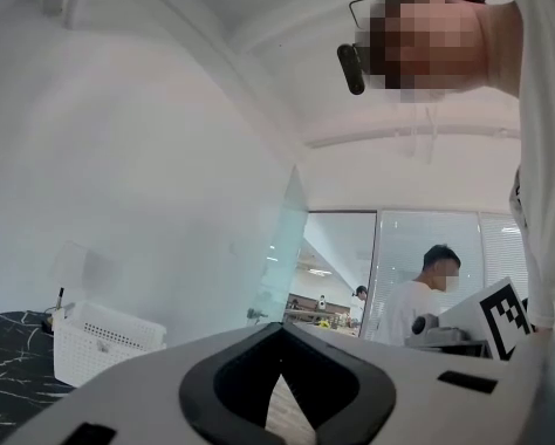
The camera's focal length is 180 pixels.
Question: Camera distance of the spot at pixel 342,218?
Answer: 2083 millimetres

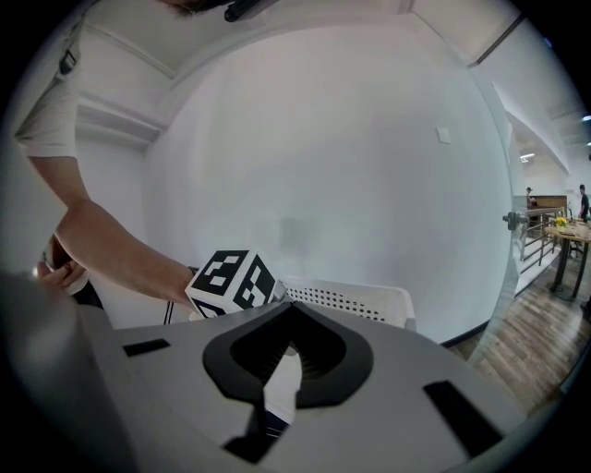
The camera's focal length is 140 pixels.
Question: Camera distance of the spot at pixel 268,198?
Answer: 678 millimetres

